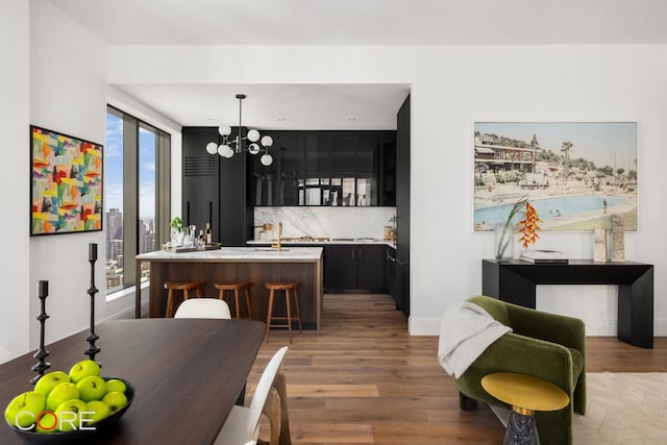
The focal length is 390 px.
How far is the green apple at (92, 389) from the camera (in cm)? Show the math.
Edge pixels: (76, 387), (106, 387)
Actual size: about 7.8 cm
Apparent size = 106 - 76 = 30 px
Distance from the camera = focal length * actual size / apparent size = 390 * 7.8 / 30 = 101.4 cm
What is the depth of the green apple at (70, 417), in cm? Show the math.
Edge pixels: (70, 399), (70, 430)
Actual size: about 7.4 cm
Apparent size = 430 - 399 = 31 px
Distance from the camera = focal length * actual size / apparent size = 390 * 7.4 / 31 = 93.1 cm
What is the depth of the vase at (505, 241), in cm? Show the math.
Edge pixels: (504, 223), (503, 259)
Actual size: about 38.2 cm
Apparent size = sqrt((504 - 503)^2 + (259 - 223)^2) = 36 px
Distance from the camera = focal length * actual size / apparent size = 390 * 38.2 / 36 = 413.8 cm
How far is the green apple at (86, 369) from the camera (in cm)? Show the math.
Edge pixels: (68, 375), (100, 365)
Actual size: about 9.1 cm
Apparent size = sqrt((100 - 68)^2 + (375 - 365)^2) = 34 px
Distance from the camera = focal length * actual size / apparent size = 390 * 9.1 / 34 = 104.4 cm
